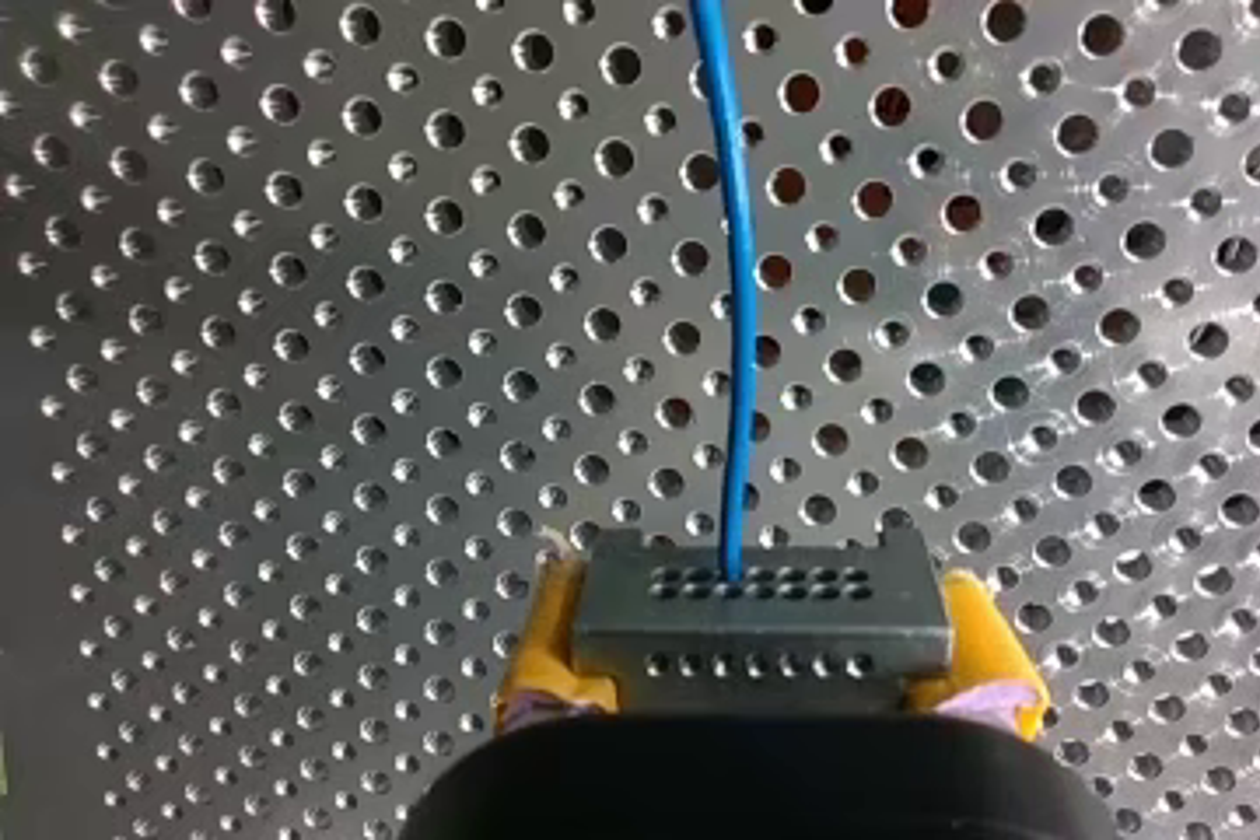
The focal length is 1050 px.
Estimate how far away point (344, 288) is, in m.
0.264
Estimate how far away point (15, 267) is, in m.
0.273
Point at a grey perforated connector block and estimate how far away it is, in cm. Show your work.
Position in the image: (806, 638)
Opposite edges: (575, 619), (946, 619)
Size in the image = 946 - 575 = 371 px
Actual size ~ 4.1 cm
Distance from the camera = focal length * actual size / size in the image = 1050 * 4.1 / 371 = 11.6 cm
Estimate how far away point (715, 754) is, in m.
0.079
